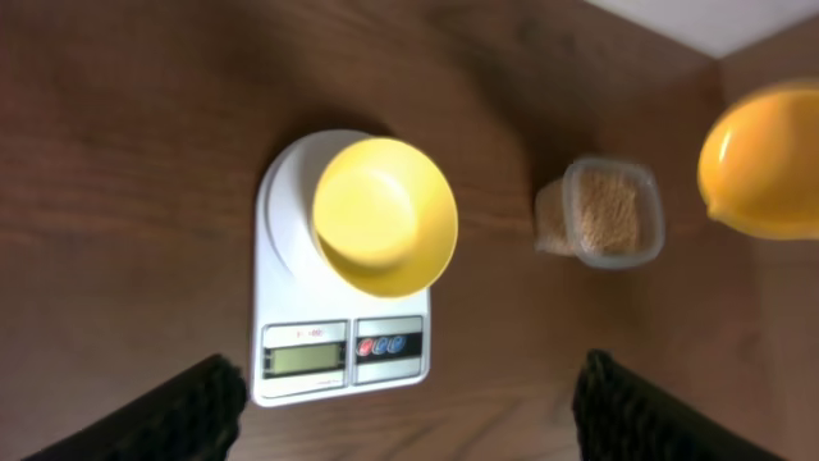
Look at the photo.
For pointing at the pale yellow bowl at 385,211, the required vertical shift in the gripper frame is down.
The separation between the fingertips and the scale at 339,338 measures 25.6 centimeters.
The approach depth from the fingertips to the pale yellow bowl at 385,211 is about 25.3 centimeters.
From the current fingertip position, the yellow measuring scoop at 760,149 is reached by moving 16.5 centimeters to the right, 2.1 centimeters up and 12.1 centimeters forward.
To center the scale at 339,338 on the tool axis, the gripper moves 5.9 centimeters to the left and 15.6 centimeters down.
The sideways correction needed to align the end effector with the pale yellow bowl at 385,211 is 2.3 centimeters to the left.
